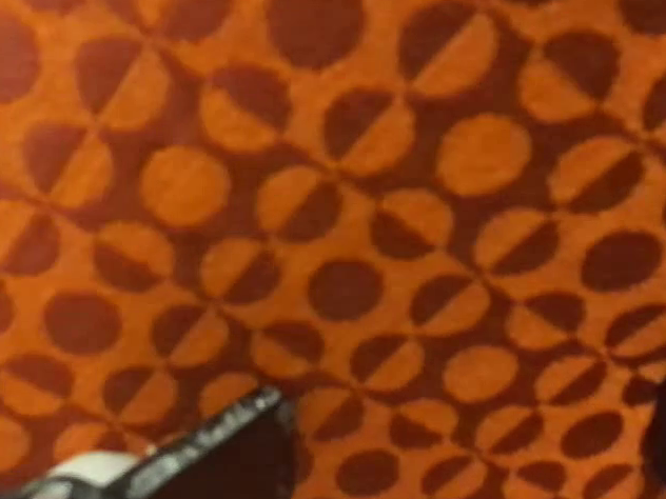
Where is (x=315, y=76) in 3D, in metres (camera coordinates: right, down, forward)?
(-0.003, -0.026, 0.116)

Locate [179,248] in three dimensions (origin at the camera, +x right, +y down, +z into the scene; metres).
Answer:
(-0.026, 0.000, 0.129)

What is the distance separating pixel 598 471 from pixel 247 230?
0.280 feet

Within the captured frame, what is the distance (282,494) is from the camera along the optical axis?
93 millimetres

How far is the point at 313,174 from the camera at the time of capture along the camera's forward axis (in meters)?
0.124

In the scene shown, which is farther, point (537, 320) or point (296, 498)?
point (537, 320)

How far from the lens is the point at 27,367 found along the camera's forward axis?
136mm

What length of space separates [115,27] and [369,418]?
8.3 cm

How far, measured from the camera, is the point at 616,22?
11.3 centimetres

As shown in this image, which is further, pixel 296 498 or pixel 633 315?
pixel 633 315

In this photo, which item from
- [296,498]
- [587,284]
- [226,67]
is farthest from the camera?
[587,284]

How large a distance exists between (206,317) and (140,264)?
1.5 cm

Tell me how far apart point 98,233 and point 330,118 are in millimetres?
43

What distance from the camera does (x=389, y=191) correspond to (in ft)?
0.413

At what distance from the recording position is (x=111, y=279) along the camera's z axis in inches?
5.14

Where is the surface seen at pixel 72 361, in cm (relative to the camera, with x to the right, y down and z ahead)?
(-4.7, 2.0, 13.7)

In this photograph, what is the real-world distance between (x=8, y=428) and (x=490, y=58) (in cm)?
10.8

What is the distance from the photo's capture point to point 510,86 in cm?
11.7

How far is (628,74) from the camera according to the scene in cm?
11.7

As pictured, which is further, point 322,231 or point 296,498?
point 322,231

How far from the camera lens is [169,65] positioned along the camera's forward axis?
0.115 m

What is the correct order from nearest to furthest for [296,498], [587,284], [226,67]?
[296,498] → [226,67] → [587,284]

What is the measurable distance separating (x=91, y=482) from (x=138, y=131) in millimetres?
53
